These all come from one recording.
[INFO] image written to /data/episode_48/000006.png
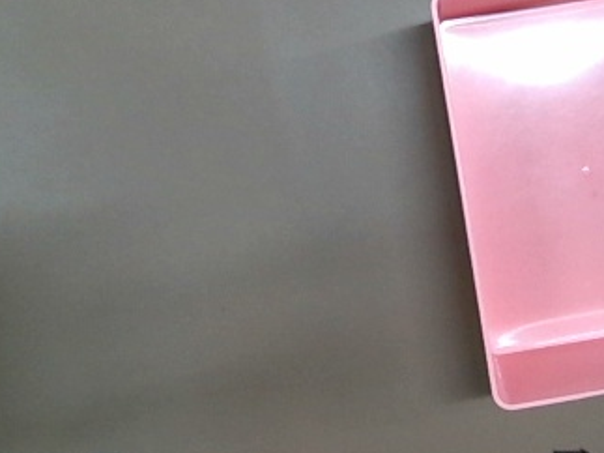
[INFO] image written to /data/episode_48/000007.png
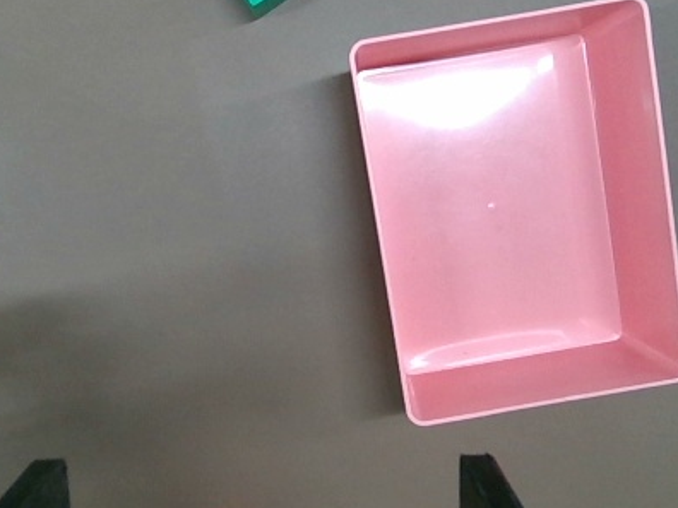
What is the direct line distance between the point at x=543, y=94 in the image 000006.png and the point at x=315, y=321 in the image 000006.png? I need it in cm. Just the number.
28.2
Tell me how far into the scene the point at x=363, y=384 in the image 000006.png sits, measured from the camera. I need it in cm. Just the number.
65.7
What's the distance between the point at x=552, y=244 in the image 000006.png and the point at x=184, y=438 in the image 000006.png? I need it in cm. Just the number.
37.6
